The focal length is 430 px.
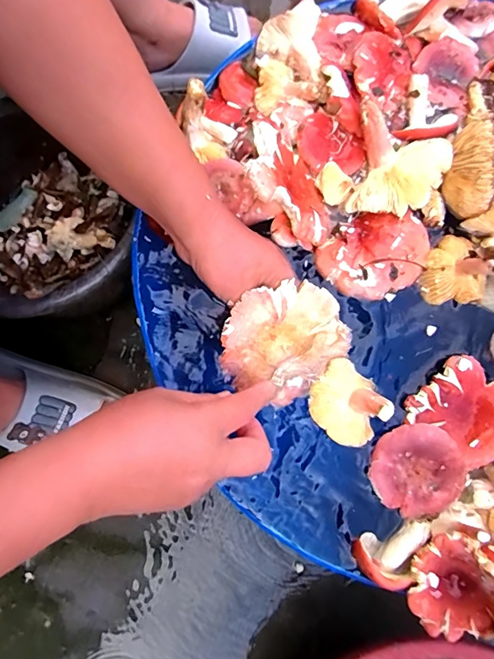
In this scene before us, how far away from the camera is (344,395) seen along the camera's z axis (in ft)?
1.171

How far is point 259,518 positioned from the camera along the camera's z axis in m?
0.345

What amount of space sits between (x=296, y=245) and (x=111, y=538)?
421mm

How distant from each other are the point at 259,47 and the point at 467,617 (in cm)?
52.9

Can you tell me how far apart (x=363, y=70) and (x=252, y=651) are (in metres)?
0.648

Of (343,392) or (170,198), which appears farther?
(343,392)

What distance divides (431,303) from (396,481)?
0.158 meters

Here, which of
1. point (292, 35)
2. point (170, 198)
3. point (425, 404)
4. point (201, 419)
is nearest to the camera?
point (201, 419)

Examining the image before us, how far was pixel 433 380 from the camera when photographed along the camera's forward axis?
364mm

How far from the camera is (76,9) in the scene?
0.248 meters

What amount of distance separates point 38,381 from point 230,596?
348 mm

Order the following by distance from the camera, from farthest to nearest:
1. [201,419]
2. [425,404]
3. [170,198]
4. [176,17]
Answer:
[176,17] > [425,404] > [170,198] > [201,419]

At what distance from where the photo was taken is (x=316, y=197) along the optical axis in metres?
0.390

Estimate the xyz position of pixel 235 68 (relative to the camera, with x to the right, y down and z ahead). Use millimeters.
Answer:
(-11, -254, 415)

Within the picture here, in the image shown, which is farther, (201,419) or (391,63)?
(391,63)

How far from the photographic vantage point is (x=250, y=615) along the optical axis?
51.6 cm

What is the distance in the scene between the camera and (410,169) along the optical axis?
38.6cm

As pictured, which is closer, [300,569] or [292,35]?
[292,35]

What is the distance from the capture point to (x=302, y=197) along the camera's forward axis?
14.79 inches

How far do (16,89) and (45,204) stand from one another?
12.59 inches

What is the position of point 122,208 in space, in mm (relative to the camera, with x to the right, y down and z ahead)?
(-170, -165, 580)

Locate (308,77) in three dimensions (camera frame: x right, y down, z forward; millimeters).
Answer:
(59, -243, 411)

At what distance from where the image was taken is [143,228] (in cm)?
39.3
